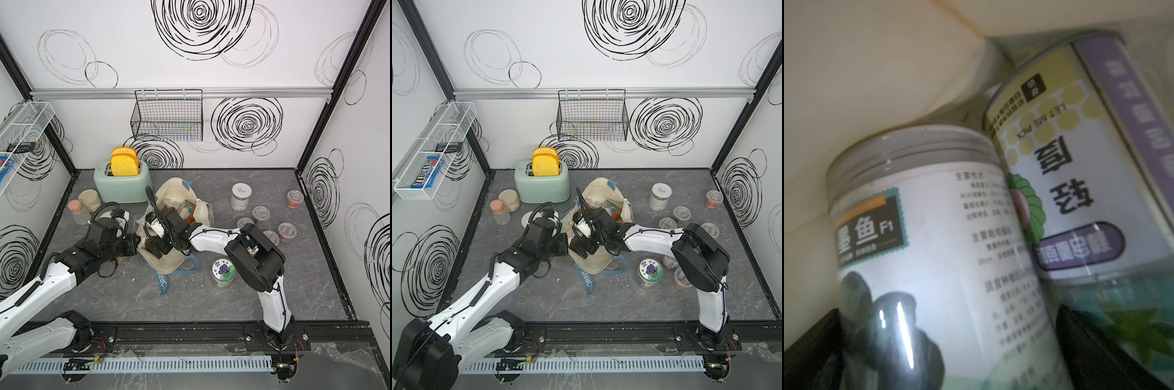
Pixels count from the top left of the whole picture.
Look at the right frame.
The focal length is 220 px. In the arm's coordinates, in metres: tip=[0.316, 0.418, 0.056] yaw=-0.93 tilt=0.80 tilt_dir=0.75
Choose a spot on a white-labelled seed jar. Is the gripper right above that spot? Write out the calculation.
White-labelled seed jar: at (933, 253)
Going straight down, the gripper lands at: (953, 318)
Error right in the picture ≈ -0.003 m
Error up in the picture ≈ 0.022 m
Picture right, in the arm's axes = (cos(yaw), sin(yaw)) = (cos(-0.93), sin(-0.93)) = (0.598, -0.802)
Picture up, in the arm's axes = (-sin(yaw), cos(yaw)) = (0.802, 0.598)
Move = error right * picture right + error up * picture up = -0.003 * (0.598, -0.802) + 0.022 * (0.802, 0.598) = (0.016, 0.016) m
Target = tip + move = (0.316, 0.418) + (0.016, 0.016) = (0.332, 0.434) m
Distance to move = sqrt(0.016^2 + 0.016^2) = 0.023 m
Lined up (within 0.02 m)? 0.023 >= 0.02, so no
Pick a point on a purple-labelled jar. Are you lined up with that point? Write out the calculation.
Purple-labelled jar: at (1085, 169)
Going straight down, the gripper lands at: (953, 318)
Error right in the picture ≈ 0.052 m
Error up in the picture ≈ 0.051 m
Picture right, in the arm's axes = (cos(yaw), sin(yaw)) = (cos(-0.93), sin(-0.93)) = (0.598, -0.802)
Picture up, in the arm's axes = (-sin(yaw), cos(yaw)) = (0.802, 0.598)
Move = error right * picture right + error up * picture up = 0.052 * (0.598, -0.802) + 0.051 * (0.802, 0.598) = (0.072, -0.011) m
Target = tip + move = (0.316, 0.418) + (0.072, -0.011) = (0.388, 0.407) m
Distance to move = sqrt(0.072^2 + (-0.011)^2) = 0.073 m
Lined up (within 0.02 m)? 0.073 >= 0.02, so no
